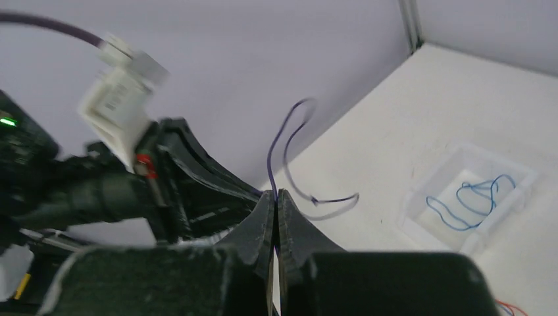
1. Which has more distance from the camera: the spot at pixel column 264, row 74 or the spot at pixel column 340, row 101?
The spot at pixel column 340, row 101
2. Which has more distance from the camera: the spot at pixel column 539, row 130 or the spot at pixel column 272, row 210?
The spot at pixel column 539, row 130
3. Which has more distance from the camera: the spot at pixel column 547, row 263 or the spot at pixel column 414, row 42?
The spot at pixel column 414, row 42
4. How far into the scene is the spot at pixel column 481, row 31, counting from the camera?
60.8 cm
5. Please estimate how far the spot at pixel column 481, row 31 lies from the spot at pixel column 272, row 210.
73.8 cm
